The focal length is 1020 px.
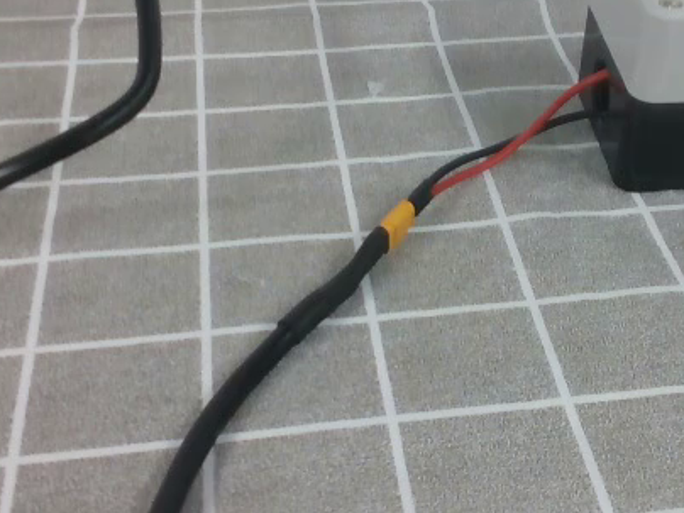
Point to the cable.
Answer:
(292, 329)

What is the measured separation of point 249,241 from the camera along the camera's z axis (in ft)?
1.087

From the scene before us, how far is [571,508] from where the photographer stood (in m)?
0.249

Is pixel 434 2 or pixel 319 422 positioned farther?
pixel 434 2

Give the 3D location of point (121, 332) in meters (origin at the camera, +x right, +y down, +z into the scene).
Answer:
(-0.064, 0.022, 0.302)

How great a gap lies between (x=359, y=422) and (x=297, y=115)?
0.497 feet

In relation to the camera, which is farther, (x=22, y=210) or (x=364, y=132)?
(x=364, y=132)

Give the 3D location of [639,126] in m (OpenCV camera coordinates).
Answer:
(0.096, -0.042, 0.328)

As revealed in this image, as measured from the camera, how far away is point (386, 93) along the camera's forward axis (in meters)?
0.397

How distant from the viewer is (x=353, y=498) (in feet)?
0.833

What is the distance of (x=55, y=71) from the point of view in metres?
0.412

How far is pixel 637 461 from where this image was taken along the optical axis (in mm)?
259

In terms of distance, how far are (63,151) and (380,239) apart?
0.319 ft

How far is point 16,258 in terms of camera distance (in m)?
0.328

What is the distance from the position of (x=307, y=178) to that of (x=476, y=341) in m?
0.095

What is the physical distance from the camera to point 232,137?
0.376 meters

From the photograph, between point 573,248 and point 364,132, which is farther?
point 364,132

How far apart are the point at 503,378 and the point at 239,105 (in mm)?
166
